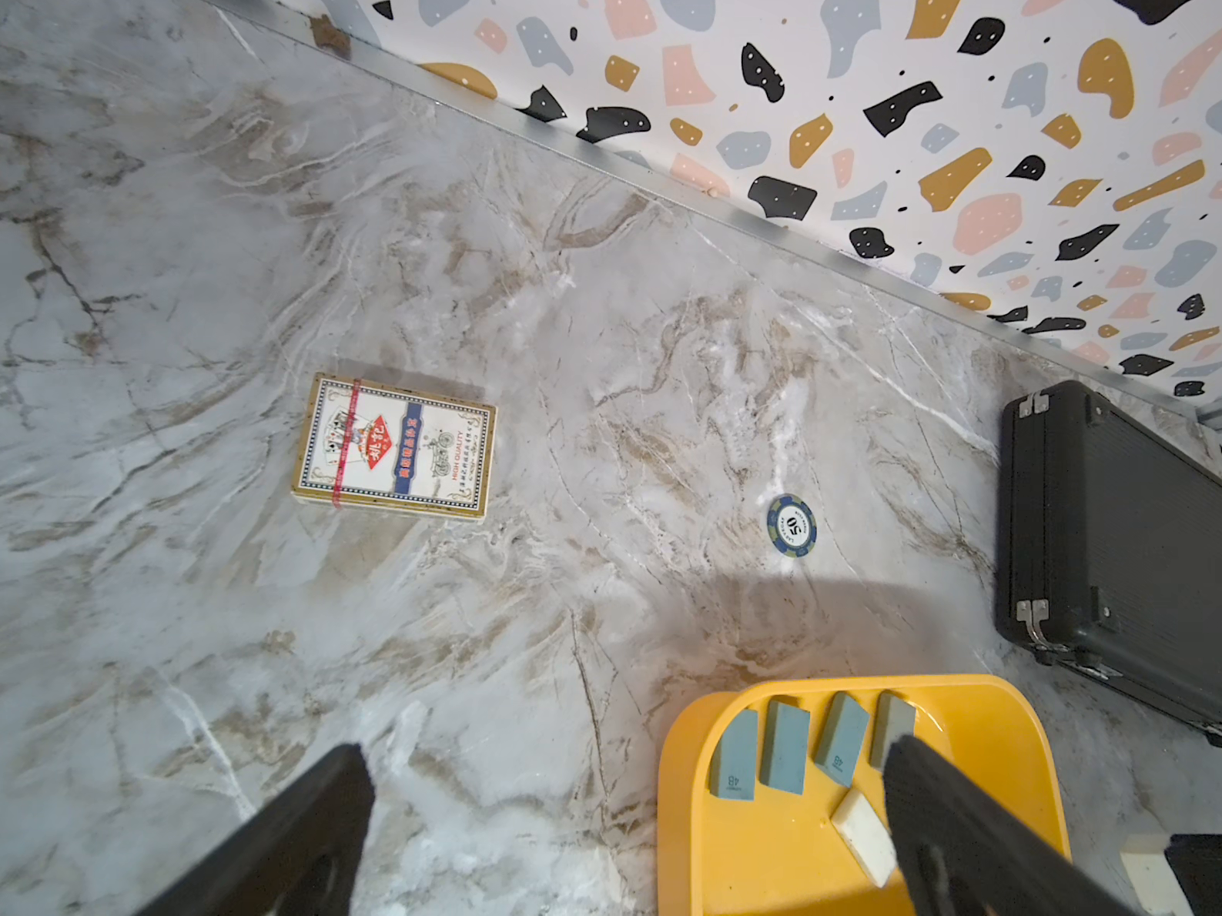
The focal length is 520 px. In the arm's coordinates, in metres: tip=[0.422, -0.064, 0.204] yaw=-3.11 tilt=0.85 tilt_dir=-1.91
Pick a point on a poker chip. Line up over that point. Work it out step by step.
Poker chip: pixel (792, 523)
Spot straight below the gripper: (485, 691)
Offset right in the image ≈ 0.197 m
Offset up in the image ≈ 0.095 m
Image right, in the arm's axes = (cos(yaw), sin(yaw)) = (cos(-3.11), sin(-3.11)) = (-1.000, -0.032)
Image up, in the arm's axes = (-sin(yaw), cos(yaw)) = (0.032, -1.000)
Move = offset right · image right + offset up · image up = 0.197 · (-1.000, -0.032) + 0.095 · (0.032, -1.000) = (-0.194, -0.101) m
Target = tip + move = (0.422, -0.064) + (-0.194, -0.101) = (0.228, -0.165) m
Distance to move = √((-0.194)² + (-0.101)²) = 0.219 m
Lined up already (within 0.02 m)? 0.219 ≥ 0.02, so no
